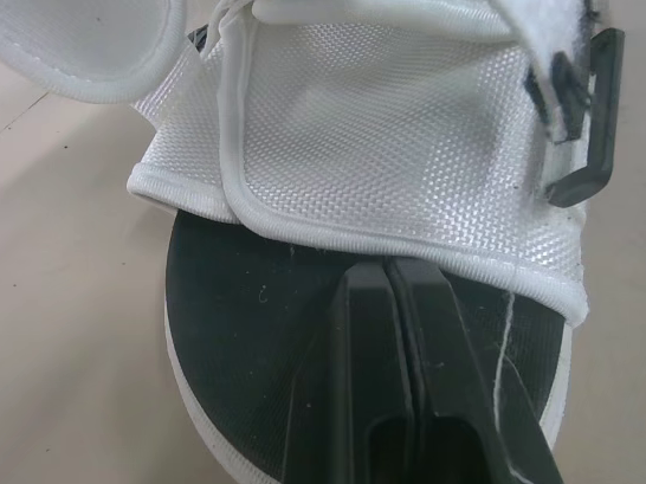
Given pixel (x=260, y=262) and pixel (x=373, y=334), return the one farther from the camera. pixel (x=260, y=262)
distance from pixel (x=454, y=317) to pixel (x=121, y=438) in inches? 3.2 inches
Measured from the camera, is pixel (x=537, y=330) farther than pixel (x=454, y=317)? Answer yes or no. yes
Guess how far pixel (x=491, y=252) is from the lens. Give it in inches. 3.4 inches
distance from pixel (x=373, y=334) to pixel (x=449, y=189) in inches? 1.7 inches
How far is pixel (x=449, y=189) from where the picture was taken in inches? 3.6 inches
